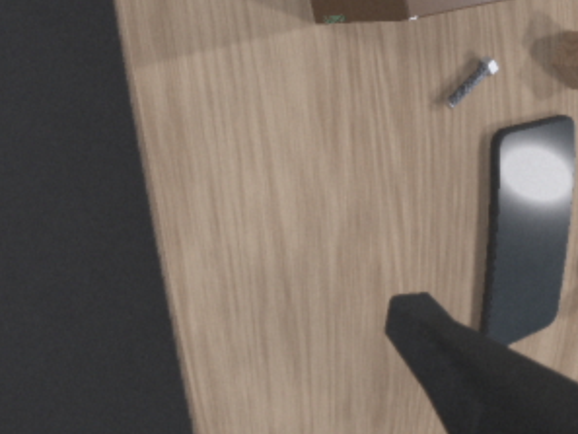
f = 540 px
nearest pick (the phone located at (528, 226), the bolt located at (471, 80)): the bolt
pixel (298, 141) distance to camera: 24.4 cm
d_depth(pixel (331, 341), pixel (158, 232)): 5.2 cm
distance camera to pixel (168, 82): 21.5 cm
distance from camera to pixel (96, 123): 98.2 cm
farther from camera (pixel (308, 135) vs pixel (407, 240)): pixel (407, 240)
